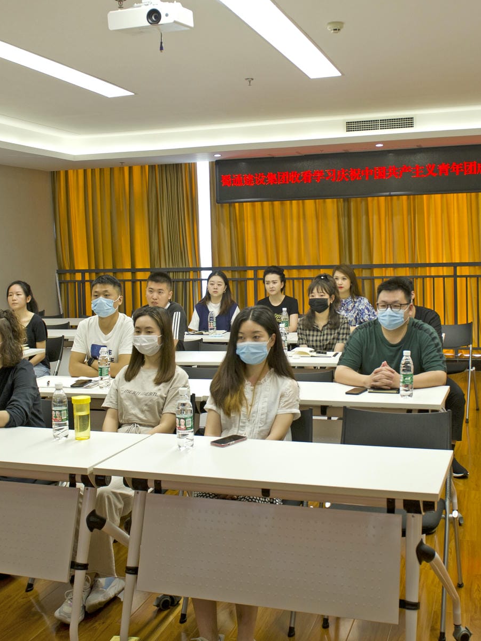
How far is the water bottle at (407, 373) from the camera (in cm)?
383.6
